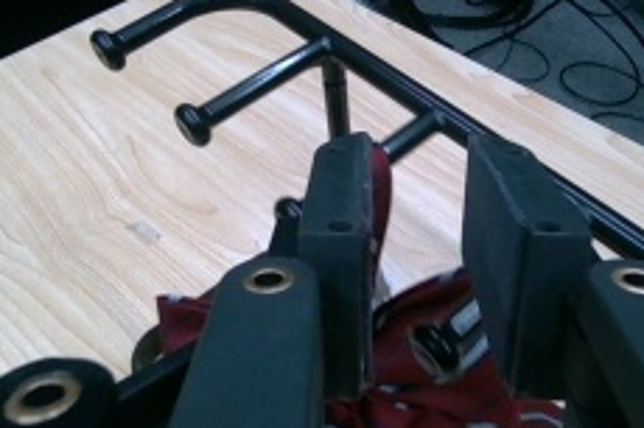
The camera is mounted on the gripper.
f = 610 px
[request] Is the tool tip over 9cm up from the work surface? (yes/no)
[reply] Yes
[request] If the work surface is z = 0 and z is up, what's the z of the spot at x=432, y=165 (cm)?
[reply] Around 0.0cm
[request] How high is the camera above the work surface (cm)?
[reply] Around 29.8cm
